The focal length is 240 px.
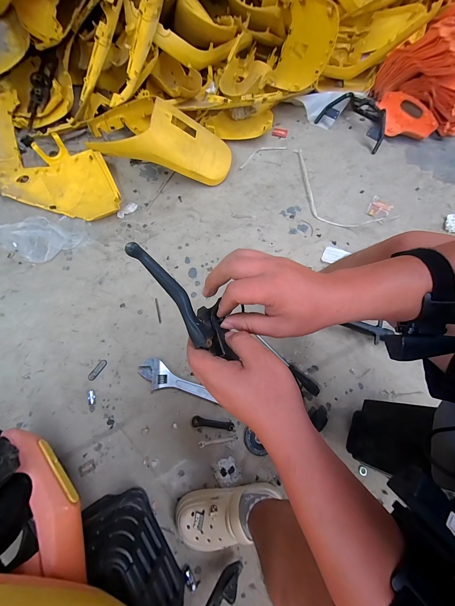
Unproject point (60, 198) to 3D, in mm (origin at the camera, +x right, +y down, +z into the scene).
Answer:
(-688, -430, 973)

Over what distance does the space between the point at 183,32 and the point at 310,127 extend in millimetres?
744

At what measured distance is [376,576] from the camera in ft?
0.511

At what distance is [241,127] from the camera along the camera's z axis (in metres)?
1.129

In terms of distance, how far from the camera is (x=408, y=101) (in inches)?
44.46

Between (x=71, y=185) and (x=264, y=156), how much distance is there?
85.4cm

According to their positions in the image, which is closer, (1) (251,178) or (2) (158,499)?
(2) (158,499)

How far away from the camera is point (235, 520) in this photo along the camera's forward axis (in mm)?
550

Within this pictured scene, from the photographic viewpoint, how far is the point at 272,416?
0.200 meters

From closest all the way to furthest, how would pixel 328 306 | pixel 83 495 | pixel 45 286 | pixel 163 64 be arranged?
pixel 328 306 < pixel 83 495 < pixel 45 286 < pixel 163 64

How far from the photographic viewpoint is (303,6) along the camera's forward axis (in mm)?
988

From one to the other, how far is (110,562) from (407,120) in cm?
192.2

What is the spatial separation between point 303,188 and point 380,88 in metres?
0.805

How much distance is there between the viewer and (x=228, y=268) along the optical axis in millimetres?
242

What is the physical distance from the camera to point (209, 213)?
37.49 inches

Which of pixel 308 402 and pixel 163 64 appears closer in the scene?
pixel 308 402

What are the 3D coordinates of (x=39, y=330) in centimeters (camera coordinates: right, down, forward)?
(-63.2, 9.2, 78.9)

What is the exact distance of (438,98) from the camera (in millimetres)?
1117

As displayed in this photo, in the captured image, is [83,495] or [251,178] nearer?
[83,495]

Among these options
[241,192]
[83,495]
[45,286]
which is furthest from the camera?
[241,192]

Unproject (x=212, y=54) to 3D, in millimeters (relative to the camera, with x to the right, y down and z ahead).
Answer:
(-69, -1142, 1082)

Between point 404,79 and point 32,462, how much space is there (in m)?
1.984

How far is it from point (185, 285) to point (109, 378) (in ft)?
1.299
